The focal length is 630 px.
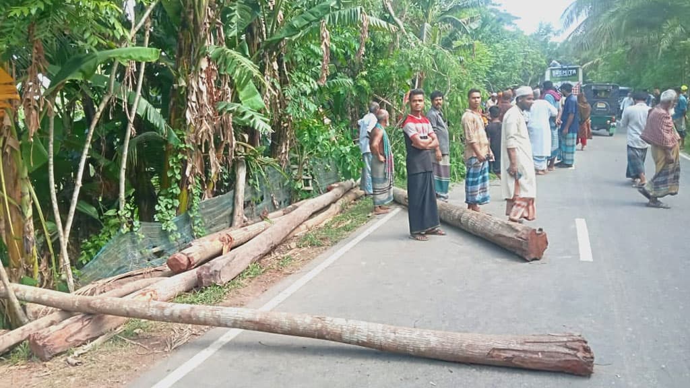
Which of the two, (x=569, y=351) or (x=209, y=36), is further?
(x=209, y=36)

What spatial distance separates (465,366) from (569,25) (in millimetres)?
35893

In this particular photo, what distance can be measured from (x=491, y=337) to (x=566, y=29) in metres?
36.1

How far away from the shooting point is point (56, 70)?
6371mm

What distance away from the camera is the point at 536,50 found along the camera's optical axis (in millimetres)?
66375

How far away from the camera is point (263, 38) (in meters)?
10.1

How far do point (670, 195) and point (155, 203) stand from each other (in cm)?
803

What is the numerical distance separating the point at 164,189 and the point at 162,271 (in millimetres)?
1499

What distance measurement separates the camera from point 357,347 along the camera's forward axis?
16.0 feet

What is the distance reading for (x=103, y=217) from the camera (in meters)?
7.96

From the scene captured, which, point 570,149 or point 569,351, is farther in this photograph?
point 570,149

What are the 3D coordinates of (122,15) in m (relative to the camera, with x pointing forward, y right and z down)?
(7.37, -2.58, -2.08)

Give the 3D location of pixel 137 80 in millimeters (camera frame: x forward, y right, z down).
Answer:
(8008, -2621, -1436)

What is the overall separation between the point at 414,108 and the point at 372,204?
3.39 meters

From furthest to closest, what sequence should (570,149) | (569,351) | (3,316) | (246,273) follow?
(570,149) → (246,273) → (3,316) → (569,351)

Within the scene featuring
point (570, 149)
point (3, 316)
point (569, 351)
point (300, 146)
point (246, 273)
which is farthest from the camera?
point (570, 149)

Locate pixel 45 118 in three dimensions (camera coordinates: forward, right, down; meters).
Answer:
(6.90, -3.27, -0.82)

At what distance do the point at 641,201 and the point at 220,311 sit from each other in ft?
26.8

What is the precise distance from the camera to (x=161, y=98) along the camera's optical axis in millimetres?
9219

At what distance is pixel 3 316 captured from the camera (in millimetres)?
5688

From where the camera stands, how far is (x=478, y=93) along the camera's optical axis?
9508 millimetres

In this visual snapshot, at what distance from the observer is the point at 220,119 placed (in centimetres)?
851

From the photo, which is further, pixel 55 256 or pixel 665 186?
pixel 665 186
